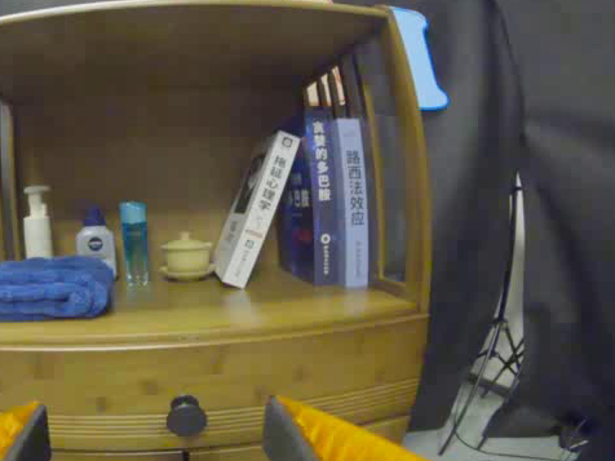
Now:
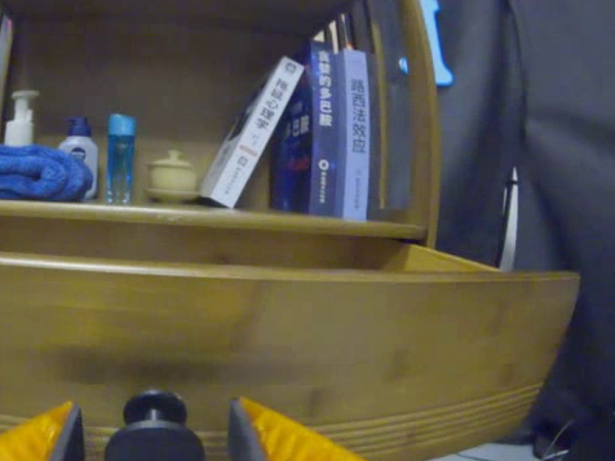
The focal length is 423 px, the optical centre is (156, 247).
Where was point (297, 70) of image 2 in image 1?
[293, 143]
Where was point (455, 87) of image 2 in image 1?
[449, 108]
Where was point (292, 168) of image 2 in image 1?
[297, 237]
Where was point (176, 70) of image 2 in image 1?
[176, 140]
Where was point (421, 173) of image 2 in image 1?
[415, 257]
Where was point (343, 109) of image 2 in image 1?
[340, 182]
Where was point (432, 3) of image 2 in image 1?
[418, 23]
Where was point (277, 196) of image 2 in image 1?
[285, 261]
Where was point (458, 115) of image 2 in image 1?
[455, 136]
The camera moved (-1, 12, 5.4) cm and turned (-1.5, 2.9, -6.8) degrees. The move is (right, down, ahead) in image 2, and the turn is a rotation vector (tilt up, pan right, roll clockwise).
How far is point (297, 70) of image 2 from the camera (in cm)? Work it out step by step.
In image 1: (293, 143)
Lens distortion: too large to triangulate
Estimated depth ≈ 52.0 cm
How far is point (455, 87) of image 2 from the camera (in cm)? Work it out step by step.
In image 1: (449, 108)
Lens distortion: too large to triangulate
Estimated depth ≈ 74.1 cm
